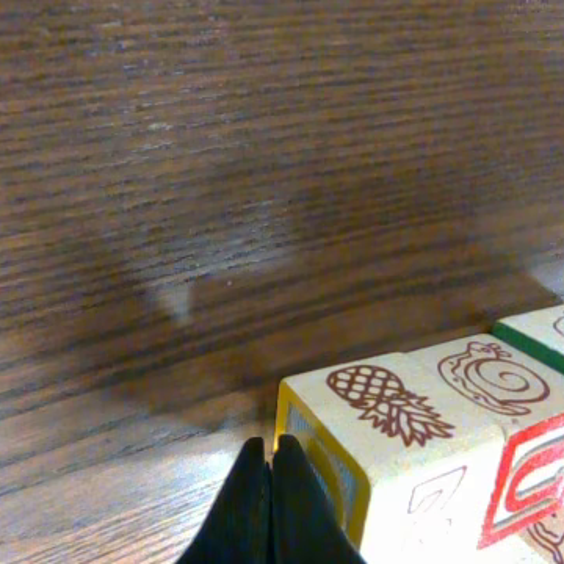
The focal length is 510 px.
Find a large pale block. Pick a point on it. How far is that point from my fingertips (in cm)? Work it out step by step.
Where the fingertips would meet: pixel (270, 463), depth ~ 9.5 cm
Large pale block: pixel (509, 389), depth ~ 10.2 cm
Forward = object depth - fingertip depth = 10.2 - 9.5 = 0.7 cm
Right of the fingertips ~ 4.8 cm
Down from the fingertips ~ -1.2 cm
Distance = sqrt(forward**2 + right**2 + down**2) = sqrt(0.7**2 + 4.8**2 + (-1.2)**2) = 5.0 cm
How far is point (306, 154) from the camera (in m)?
0.086
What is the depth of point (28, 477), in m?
0.083
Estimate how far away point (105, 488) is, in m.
0.091
